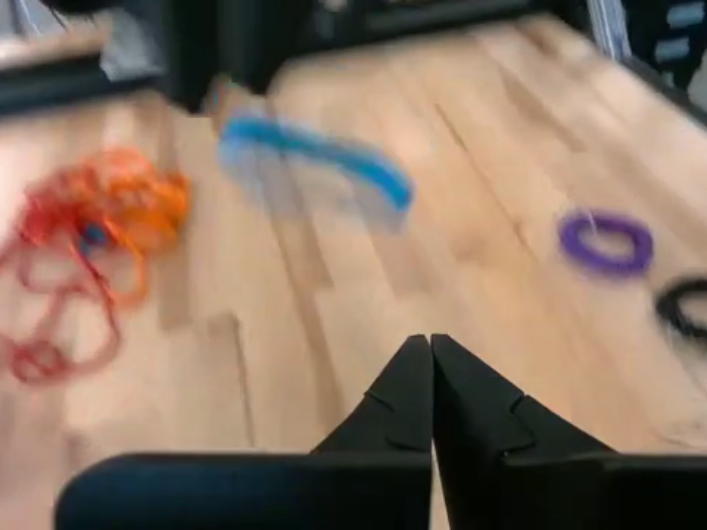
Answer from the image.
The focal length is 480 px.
Find the distance between the spot at (371, 330) and the camera.
1. 26 cm
2. 7 cm
3. 13 cm
1
How far from the camera would you say the spot at (504, 37) is?
1. 47 cm
2. 22 cm
3. 32 cm
1
Going by depth from the camera, is the spot at (198, 159) the nearer one relative to the spot at (690, 233)?
1. Yes
2. No
2
Estimate the camera's range to the spot at (352, 264).
1. 15 cm
2. 29 cm
2
The spot at (339, 217) is how far from the camera?
1. 10 cm
2. 18 cm
3. 6 cm
4. 32 cm
4
Find the distance between the spot at (198, 159) and the spot at (670, 186).
1. 48 cm
2. 34 cm
2
How far from the spot at (352, 264) is the spot at (339, 217)?
4 cm.
Range to the spot at (670, 186)?
1. 126 cm
2. 31 cm
3. 62 cm
2
